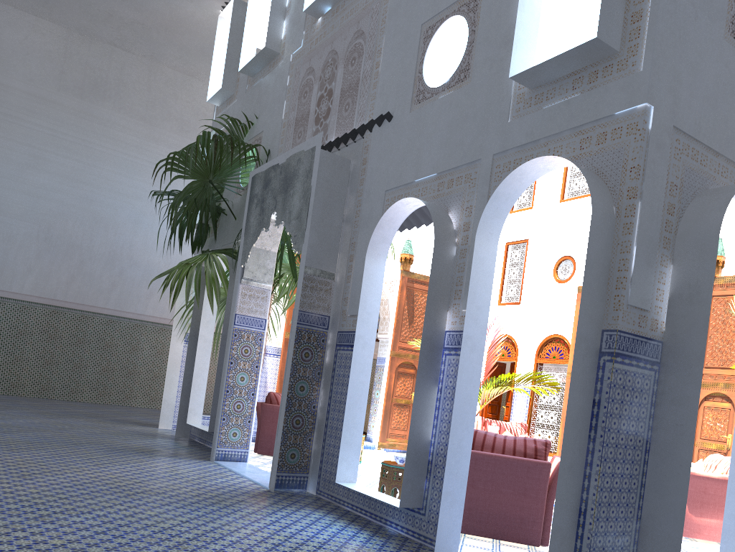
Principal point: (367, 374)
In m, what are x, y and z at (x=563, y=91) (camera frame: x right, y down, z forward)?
(0.88, -1.27, 2.81)

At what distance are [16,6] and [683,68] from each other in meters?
9.15

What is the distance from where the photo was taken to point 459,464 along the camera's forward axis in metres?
2.99

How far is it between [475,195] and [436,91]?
0.83 meters

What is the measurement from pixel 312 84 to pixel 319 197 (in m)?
1.40

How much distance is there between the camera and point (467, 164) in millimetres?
3308

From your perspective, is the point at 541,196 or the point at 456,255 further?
the point at 541,196

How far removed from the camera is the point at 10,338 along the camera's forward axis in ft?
28.4

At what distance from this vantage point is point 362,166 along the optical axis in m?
4.23

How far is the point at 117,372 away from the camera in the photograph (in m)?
9.43

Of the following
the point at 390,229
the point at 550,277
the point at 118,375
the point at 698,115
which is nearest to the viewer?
the point at 698,115

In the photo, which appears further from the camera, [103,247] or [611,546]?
[103,247]

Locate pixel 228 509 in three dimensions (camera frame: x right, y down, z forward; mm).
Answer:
(-757, 728, 3429)

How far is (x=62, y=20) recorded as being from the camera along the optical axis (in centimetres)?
861

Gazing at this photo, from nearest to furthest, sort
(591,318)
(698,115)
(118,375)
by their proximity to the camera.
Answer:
(591,318), (698,115), (118,375)

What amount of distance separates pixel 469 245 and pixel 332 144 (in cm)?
189

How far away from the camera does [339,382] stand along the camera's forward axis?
4.13m

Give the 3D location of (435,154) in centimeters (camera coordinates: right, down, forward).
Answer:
(38, -125, 355)

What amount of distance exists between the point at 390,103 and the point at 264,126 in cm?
219

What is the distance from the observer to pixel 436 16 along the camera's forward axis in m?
3.71

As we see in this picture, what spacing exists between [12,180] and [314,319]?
6.59m

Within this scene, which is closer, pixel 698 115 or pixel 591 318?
pixel 591 318

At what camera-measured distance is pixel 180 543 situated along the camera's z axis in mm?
2651
